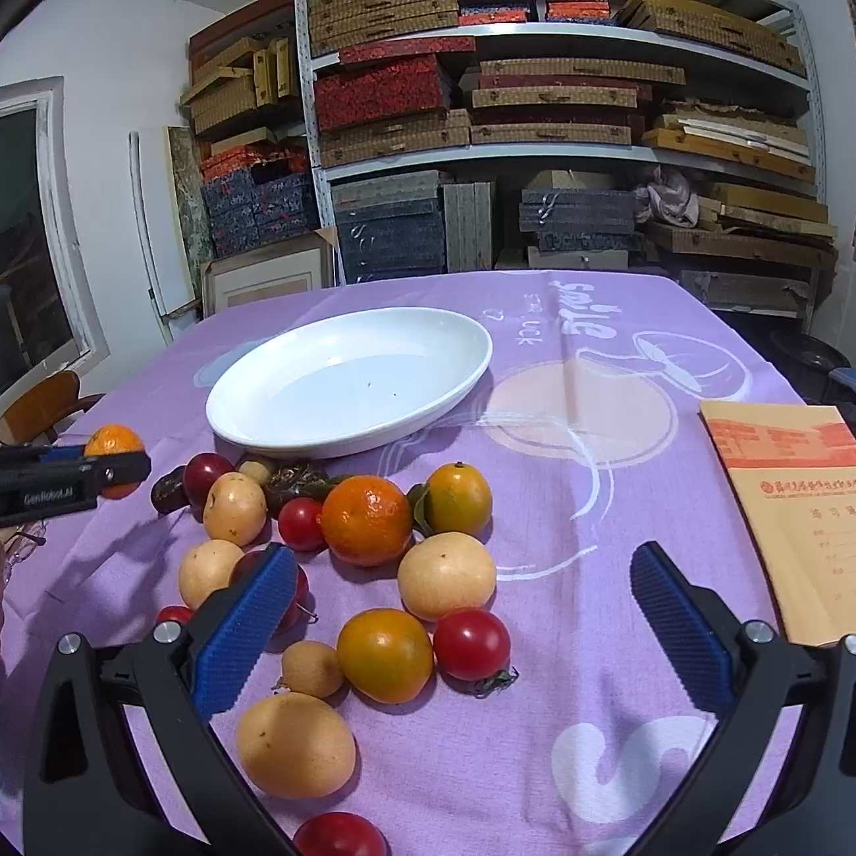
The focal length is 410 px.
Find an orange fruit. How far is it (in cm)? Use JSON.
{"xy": [364, 518], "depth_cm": 18.2}
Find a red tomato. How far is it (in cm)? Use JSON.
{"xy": [470, 640], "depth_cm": 13.7}
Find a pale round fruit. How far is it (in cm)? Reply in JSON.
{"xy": [448, 571], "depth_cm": 16.2}
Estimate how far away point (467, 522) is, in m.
0.20
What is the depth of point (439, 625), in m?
0.15
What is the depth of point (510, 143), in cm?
105.7
